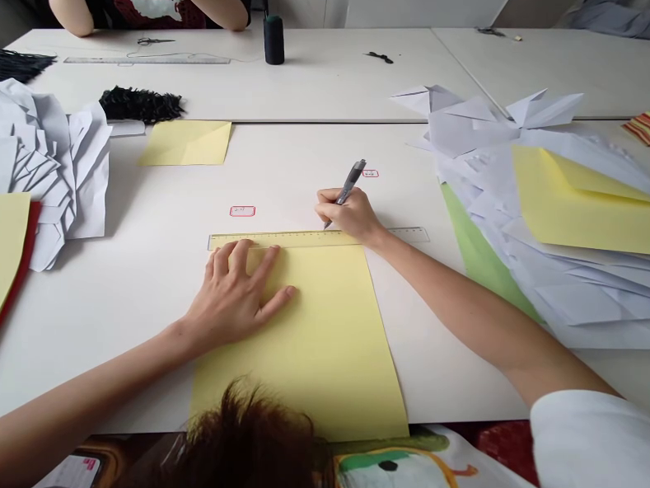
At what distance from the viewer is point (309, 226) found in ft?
1.248

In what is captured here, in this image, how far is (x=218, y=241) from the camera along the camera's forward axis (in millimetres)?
352

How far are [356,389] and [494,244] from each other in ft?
0.985

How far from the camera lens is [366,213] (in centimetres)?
32.9

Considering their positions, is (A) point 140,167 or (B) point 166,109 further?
(B) point 166,109

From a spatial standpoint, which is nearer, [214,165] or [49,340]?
[49,340]

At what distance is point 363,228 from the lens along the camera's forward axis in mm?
326

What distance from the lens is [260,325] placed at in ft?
0.946

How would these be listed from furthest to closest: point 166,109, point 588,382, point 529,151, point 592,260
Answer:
point 529,151 > point 166,109 > point 592,260 > point 588,382

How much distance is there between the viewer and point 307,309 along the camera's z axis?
323mm

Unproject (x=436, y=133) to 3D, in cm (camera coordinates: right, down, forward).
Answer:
(21.3, -28.4, 50.8)

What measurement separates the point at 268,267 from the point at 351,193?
160 mm

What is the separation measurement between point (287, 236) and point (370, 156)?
0.262 m

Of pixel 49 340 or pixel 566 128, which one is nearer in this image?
pixel 49 340

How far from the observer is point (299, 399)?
27.6 centimetres

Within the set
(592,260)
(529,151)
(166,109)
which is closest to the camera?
(592,260)

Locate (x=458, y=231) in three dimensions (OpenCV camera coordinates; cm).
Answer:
(19.3, -2.6, 40.8)

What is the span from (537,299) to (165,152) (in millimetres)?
626

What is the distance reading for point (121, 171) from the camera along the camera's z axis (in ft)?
1.297

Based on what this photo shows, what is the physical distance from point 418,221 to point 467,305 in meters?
0.168

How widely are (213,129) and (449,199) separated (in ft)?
1.497

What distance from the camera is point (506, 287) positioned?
0.371 metres

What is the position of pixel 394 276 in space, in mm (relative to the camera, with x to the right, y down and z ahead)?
(88, 55, 357)
